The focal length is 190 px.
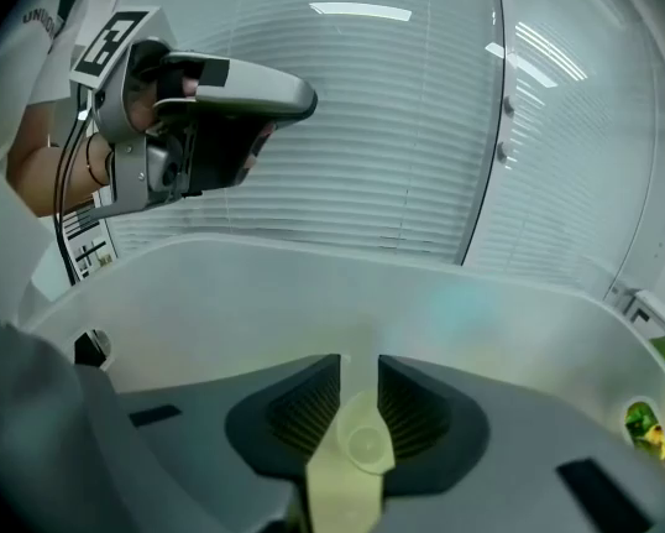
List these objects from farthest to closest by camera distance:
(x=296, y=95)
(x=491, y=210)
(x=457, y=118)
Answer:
(x=491, y=210)
(x=457, y=118)
(x=296, y=95)

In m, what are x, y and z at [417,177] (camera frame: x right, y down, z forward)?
(0.158, -0.171, 0.312)

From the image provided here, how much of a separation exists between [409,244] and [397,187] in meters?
0.127

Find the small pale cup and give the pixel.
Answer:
(365, 438)

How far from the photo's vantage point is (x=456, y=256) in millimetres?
381

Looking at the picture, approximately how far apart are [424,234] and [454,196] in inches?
4.03

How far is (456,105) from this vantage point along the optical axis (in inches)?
9.05

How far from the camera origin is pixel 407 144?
284 millimetres

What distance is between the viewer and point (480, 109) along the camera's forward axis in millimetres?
221

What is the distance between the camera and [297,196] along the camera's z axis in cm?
35.8

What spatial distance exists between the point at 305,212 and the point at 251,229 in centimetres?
13.2

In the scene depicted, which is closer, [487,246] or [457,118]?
[457,118]

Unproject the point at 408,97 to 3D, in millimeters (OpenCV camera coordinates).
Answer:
(123, -298, 241)

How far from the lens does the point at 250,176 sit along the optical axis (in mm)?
344

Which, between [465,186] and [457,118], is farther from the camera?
[465,186]

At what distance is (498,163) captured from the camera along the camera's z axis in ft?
0.793

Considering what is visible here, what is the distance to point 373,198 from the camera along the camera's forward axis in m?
0.344

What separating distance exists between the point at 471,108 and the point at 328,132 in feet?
0.907
